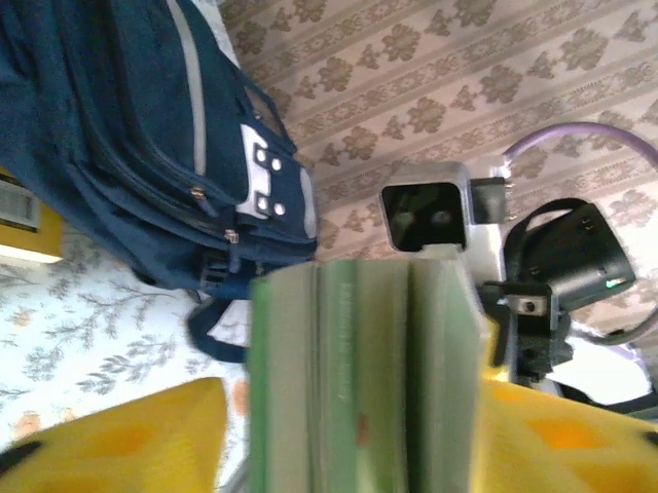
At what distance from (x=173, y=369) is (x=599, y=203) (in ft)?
2.33

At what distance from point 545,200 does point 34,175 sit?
72.7 centimetres

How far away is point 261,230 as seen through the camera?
17.97 inches

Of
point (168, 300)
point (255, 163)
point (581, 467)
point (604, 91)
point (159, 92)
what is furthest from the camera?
point (604, 91)

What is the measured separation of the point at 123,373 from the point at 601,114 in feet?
2.55

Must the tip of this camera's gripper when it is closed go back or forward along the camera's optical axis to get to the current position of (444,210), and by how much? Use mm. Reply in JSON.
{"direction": "forward", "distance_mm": 100}

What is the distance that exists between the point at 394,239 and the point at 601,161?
25.16 inches

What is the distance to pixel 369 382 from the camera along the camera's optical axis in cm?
7.3

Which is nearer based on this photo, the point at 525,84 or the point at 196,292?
the point at 196,292

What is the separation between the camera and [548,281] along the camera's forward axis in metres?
0.25

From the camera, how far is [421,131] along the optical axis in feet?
2.44

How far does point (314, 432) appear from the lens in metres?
0.07

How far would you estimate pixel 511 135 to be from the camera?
0.70 metres

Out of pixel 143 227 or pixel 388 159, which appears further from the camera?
pixel 388 159

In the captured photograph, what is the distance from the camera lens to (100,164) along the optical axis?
277mm

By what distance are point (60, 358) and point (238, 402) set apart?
0.21 m

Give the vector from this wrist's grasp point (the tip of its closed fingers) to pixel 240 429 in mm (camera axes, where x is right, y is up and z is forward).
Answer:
(-104, -168, 346)

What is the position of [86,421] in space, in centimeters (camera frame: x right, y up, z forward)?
(-4.4, -3.1, 7.0)

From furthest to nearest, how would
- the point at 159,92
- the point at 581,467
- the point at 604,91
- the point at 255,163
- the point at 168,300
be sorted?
the point at 604,91 → the point at 255,163 → the point at 168,300 → the point at 159,92 → the point at 581,467

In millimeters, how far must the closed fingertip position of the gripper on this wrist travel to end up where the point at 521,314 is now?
142

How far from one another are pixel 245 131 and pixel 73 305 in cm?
24.9

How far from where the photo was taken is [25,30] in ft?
0.82

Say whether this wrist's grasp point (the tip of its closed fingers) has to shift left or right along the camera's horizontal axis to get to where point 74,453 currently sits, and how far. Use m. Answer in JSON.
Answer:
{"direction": "left", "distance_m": 0.042}

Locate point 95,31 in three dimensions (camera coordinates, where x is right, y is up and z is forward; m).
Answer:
(-0.172, 0.157, 0.287)

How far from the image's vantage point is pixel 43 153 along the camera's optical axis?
0.878 ft

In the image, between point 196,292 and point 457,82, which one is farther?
point 457,82

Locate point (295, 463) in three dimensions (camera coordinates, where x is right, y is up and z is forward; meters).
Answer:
(-0.007, -0.040, 0.073)
